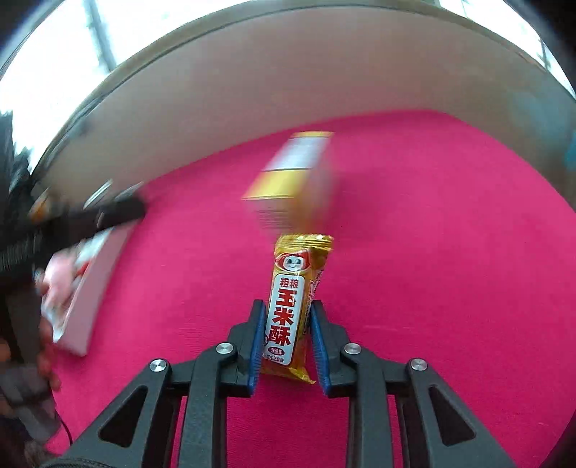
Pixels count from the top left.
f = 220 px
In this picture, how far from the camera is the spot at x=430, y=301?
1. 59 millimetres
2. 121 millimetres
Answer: 2. 121 millimetres
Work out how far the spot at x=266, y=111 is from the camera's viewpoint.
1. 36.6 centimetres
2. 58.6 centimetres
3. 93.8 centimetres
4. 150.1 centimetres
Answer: 1. 36.6 centimetres
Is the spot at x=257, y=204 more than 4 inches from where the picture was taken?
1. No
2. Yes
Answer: 2. Yes
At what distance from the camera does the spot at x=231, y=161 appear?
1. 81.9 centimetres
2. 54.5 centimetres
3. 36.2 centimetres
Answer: 3. 36.2 centimetres
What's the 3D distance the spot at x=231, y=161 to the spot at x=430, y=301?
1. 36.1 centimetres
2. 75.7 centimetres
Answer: 1. 36.1 centimetres
